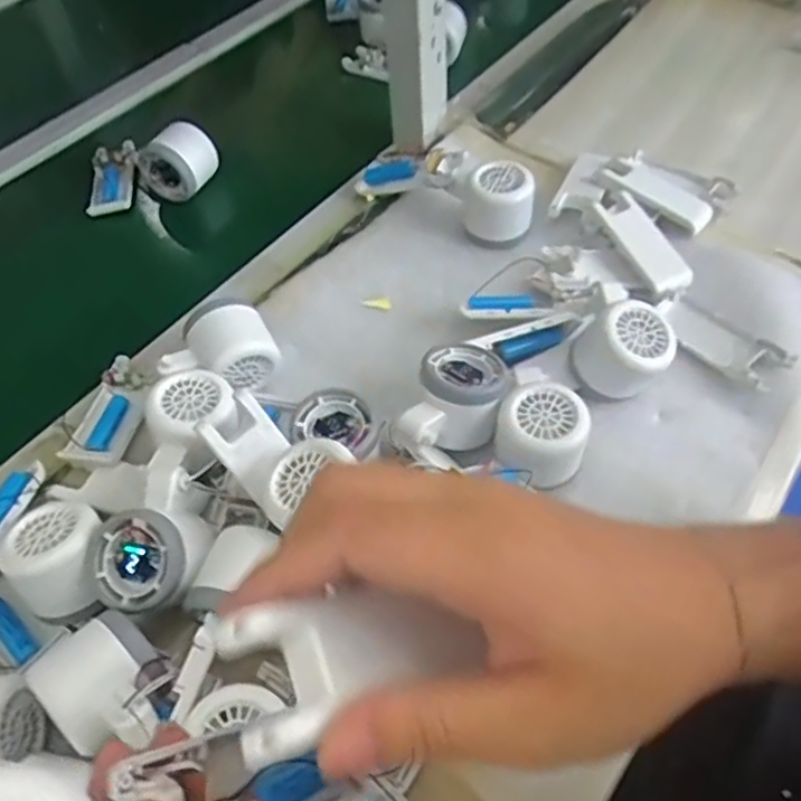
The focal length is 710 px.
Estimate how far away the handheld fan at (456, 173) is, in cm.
63.5
